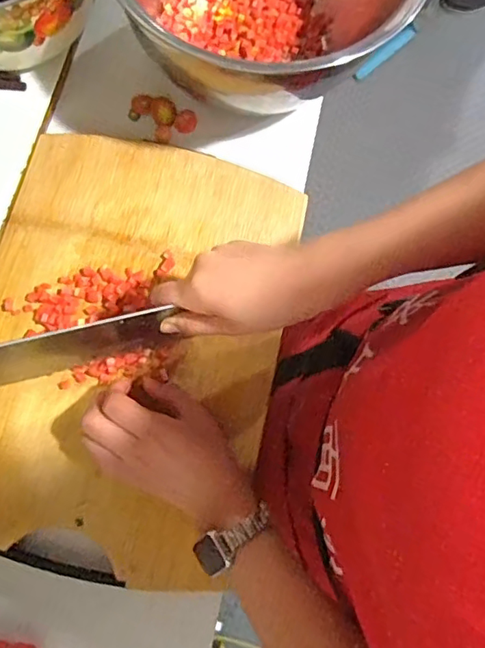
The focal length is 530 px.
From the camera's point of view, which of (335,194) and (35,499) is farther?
(335,194)

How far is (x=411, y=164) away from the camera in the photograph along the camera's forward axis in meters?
1.599

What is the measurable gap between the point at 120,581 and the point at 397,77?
1684 millimetres

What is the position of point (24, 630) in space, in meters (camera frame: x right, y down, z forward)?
(-0.179, 0.247, 0.443)

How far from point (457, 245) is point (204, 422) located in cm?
23.2

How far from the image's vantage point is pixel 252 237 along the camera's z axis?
0.506m

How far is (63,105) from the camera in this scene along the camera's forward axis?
518 millimetres

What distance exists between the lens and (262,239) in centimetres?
50.6

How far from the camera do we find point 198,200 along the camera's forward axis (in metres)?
0.506

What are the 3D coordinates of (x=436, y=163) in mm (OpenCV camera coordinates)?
(578, -492, 1599)

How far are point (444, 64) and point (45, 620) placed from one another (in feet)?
6.171

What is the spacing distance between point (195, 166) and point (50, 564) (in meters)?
0.379

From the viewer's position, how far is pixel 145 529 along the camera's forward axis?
0.449m

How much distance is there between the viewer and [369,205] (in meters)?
1.613

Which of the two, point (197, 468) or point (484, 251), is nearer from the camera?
point (484, 251)

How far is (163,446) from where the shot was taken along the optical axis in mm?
407

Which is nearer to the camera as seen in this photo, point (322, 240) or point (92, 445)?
point (322, 240)

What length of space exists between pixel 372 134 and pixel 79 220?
1.302 metres

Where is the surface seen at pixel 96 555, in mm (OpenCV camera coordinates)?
(-125, 191, 455)

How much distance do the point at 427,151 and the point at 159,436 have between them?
57.86 inches

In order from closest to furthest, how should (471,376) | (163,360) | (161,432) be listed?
(471,376) → (161,432) → (163,360)

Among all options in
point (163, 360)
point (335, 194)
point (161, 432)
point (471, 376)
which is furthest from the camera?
point (335, 194)

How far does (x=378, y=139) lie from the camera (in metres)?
1.573
